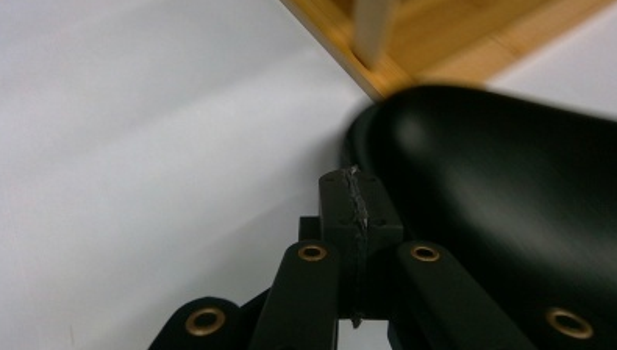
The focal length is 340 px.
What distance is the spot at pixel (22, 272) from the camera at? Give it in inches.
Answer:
Around 5.7 in.
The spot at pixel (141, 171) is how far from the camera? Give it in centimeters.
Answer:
I'd estimate 16.4 cm.
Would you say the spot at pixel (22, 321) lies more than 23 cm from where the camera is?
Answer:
No.
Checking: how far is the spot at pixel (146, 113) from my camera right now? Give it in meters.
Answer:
0.179 m.
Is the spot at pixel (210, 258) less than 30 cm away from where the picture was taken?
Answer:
Yes.
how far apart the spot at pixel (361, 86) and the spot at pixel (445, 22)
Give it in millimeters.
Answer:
72 mm
